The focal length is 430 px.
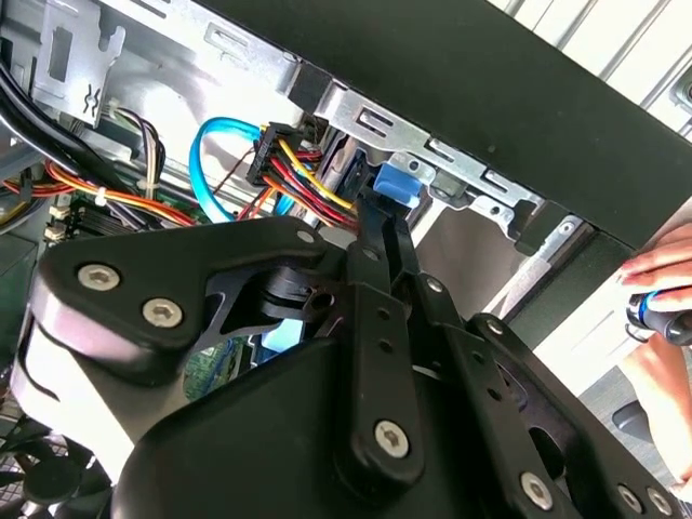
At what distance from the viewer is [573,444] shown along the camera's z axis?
9.1cm

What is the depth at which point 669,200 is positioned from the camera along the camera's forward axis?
0.139 m

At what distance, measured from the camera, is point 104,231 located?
31.5cm

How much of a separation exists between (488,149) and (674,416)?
56.0 cm

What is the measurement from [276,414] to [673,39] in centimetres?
34.9

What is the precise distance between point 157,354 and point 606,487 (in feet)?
0.273

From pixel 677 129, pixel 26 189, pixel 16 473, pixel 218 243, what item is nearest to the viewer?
pixel 218 243

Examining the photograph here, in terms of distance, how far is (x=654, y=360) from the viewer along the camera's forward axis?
19.05 inches

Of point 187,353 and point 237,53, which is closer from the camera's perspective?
point 187,353

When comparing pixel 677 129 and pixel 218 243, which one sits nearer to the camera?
pixel 218 243

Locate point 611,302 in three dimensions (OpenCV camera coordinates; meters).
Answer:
(0.240, 0.041, 0.382)

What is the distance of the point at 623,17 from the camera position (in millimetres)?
269

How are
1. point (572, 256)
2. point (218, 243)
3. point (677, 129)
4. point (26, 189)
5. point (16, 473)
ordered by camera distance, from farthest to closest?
point (16, 473)
point (677, 129)
point (26, 189)
point (572, 256)
point (218, 243)

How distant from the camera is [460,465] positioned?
2.92 inches

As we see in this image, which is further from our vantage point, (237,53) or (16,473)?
(16,473)

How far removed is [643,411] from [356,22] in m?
0.729

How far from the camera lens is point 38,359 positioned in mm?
73

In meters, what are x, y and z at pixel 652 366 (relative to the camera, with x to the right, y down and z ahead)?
(0.354, 0.126, 0.488)

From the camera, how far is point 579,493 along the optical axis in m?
0.084

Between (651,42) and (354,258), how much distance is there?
0.290m

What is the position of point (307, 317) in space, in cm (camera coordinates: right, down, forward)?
(-1.0, 1.6, 11.5)

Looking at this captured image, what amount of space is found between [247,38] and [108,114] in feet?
0.598

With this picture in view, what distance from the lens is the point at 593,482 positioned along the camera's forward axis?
0.081 meters
